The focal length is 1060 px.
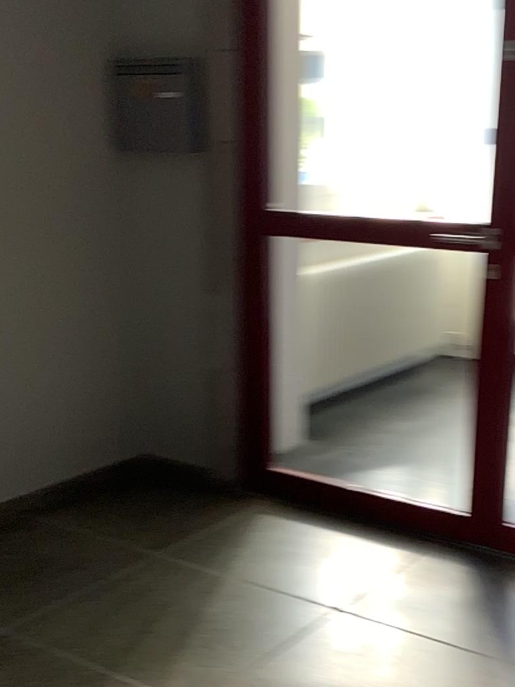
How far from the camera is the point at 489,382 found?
349 centimetres

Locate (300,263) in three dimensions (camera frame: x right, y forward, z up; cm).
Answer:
(18, 454, 34)

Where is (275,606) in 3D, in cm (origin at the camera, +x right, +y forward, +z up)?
(5, 318, -80)

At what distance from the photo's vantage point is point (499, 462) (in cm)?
360

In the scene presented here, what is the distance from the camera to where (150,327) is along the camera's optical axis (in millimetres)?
4319

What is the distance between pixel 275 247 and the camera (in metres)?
4.22

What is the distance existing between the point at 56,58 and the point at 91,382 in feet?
3.92

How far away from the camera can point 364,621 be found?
308cm

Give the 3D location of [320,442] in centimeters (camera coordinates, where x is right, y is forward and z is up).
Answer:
(29, 489, -46)

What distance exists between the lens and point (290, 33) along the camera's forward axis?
4193mm

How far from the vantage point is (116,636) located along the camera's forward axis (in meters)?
2.99

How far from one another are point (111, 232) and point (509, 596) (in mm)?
2055

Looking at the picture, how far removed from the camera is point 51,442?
13.4ft

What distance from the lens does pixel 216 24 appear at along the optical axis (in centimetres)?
393
